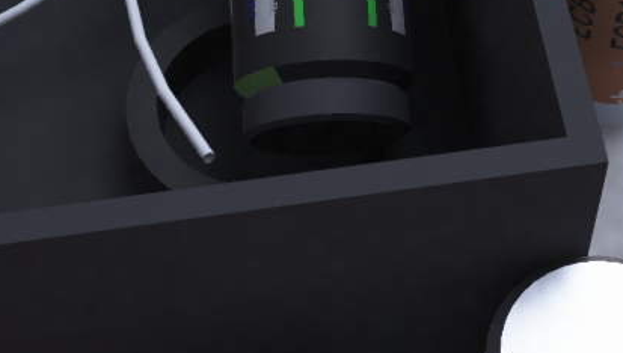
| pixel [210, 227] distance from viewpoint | 42.0 centimetres |
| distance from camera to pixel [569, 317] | 44.8 centimetres |
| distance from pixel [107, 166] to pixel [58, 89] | 4.3 centimetres |
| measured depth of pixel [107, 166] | 62.1 centimetres |
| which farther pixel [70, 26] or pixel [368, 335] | pixel [70, 26] |
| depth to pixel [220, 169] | 61.8 centimetres |
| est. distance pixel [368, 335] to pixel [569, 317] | 7.1 centimetres |
